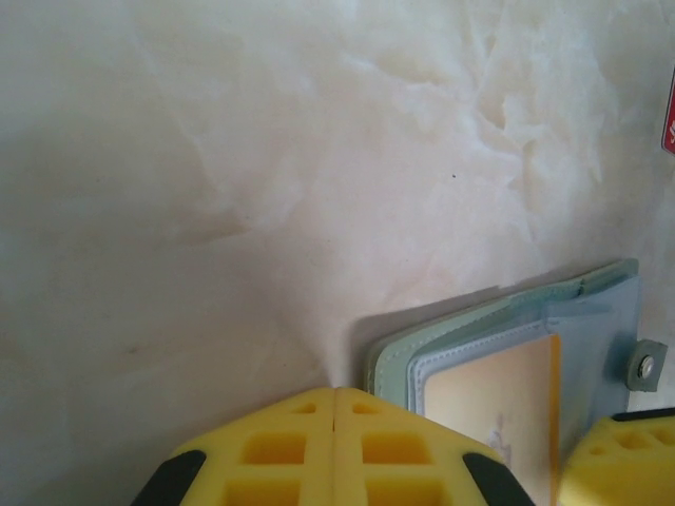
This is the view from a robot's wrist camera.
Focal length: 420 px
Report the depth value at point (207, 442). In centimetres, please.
6.6 cm

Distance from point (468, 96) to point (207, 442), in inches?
4.0 in

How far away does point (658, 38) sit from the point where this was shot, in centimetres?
17.8 cm

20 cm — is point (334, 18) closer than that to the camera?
yes

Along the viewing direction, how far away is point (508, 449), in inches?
5.3 in

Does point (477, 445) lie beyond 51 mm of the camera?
yes

